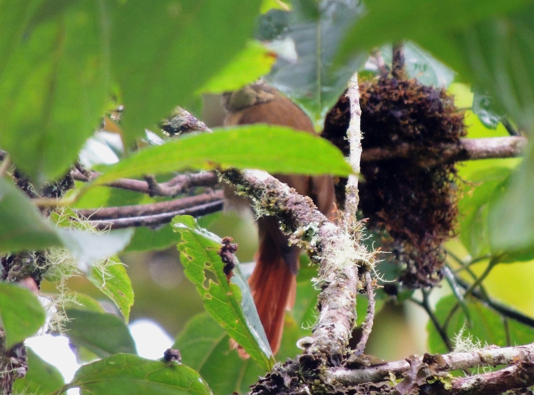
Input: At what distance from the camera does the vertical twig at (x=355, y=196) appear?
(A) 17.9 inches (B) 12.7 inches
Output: A
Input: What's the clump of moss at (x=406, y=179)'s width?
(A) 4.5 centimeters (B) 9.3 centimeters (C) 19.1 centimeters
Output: B
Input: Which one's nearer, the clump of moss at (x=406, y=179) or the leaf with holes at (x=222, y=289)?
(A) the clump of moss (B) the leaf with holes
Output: B
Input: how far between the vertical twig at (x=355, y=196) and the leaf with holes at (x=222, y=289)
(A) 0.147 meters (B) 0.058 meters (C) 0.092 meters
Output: C
